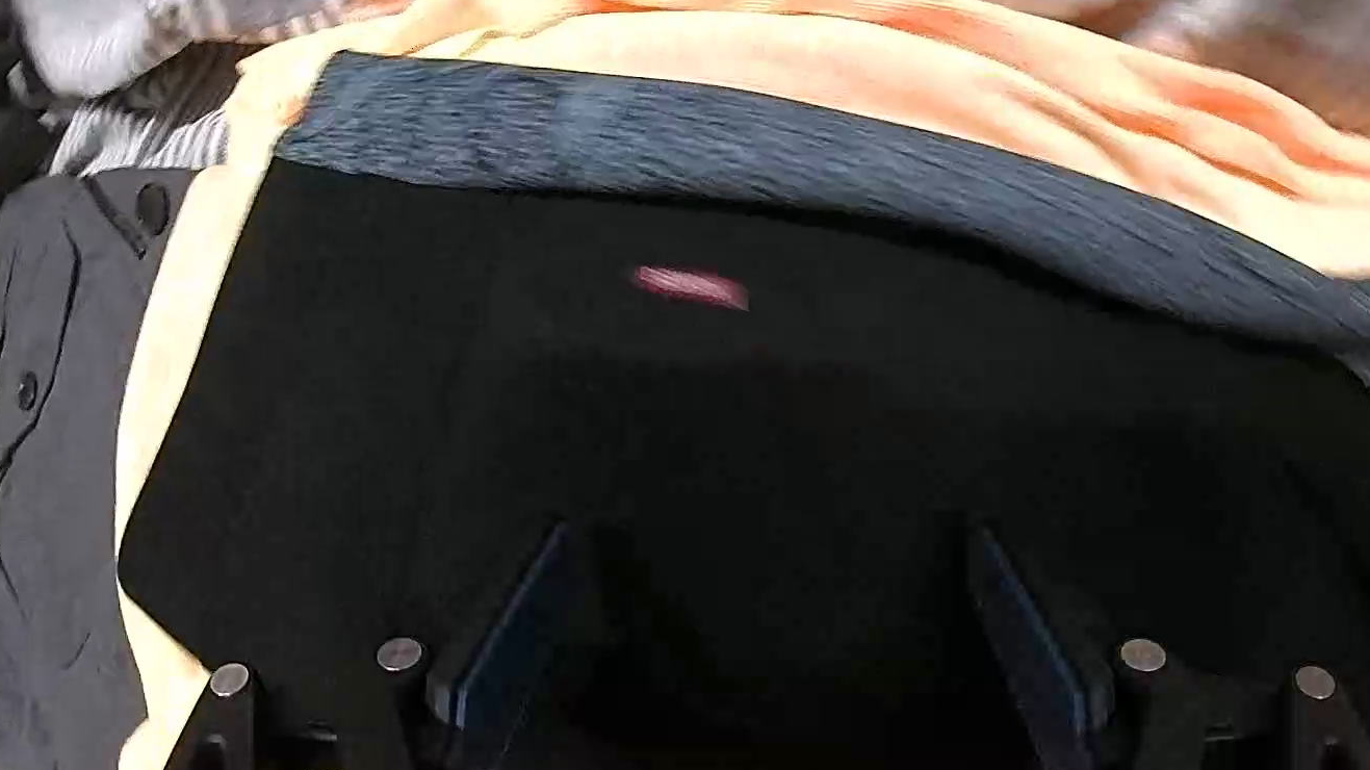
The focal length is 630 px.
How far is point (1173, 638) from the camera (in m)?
0.118
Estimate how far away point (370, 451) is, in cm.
13.1
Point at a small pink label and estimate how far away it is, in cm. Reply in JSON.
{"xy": [691, 285], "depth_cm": 14.9}
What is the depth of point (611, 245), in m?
0.153
